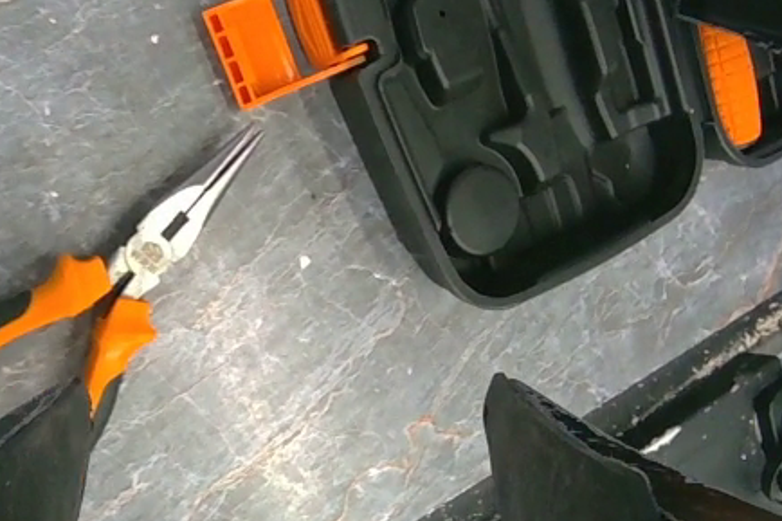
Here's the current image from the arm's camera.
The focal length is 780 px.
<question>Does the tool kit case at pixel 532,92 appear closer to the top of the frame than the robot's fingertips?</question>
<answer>yes</answer>
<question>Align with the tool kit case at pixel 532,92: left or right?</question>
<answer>right</answer>
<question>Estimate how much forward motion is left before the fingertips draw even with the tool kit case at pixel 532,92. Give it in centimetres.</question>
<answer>18.8</answer>
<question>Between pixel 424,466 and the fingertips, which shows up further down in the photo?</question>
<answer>pixel 424,466</answer>
